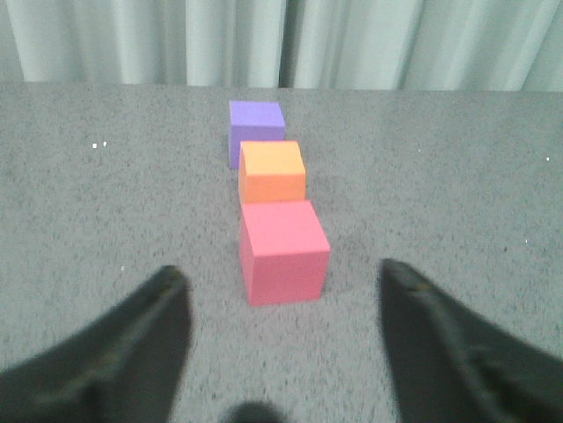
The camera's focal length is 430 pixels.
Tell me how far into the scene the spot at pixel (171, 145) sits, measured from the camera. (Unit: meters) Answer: 0.535 m
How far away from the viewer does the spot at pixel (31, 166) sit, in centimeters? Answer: 47.1 cm
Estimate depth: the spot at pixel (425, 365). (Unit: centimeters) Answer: 8.5 cm
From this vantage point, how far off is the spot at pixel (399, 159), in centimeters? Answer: 56.1 cm
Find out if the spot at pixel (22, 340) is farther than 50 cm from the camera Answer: no
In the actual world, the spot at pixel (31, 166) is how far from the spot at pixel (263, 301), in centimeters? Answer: 30.6 cm
